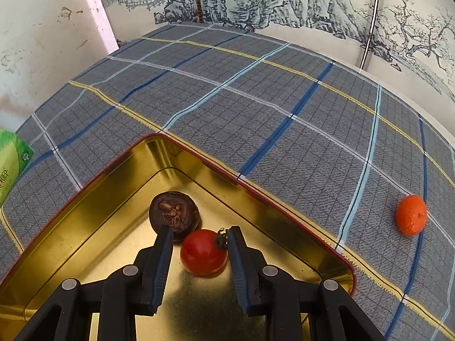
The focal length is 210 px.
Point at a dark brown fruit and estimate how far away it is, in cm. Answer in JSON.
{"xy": [172, 208], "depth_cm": 14.5}
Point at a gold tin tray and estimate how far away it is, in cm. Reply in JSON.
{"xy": [200, 340], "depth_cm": 11.2}
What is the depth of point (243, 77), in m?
0.27
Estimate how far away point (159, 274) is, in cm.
8.4
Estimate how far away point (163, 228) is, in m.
0.12
